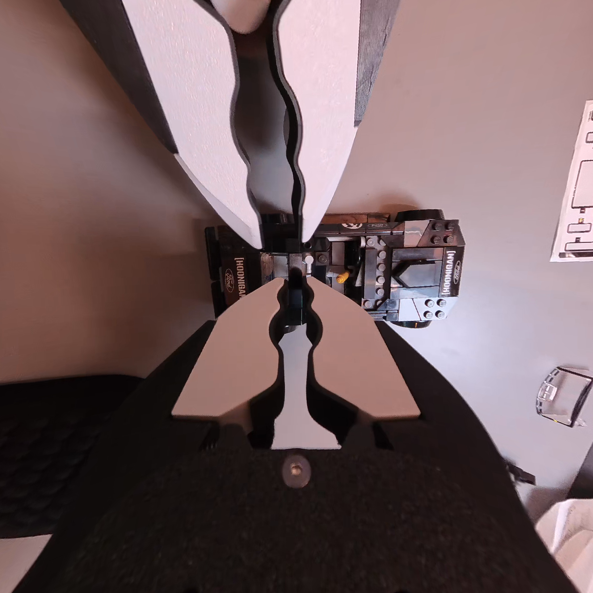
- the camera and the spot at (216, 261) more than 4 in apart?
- Yep
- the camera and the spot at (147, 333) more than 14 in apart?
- Nope
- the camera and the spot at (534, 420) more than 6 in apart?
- Yep
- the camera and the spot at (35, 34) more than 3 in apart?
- Yep
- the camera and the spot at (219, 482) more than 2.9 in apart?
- Nope
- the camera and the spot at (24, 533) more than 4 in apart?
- Yep
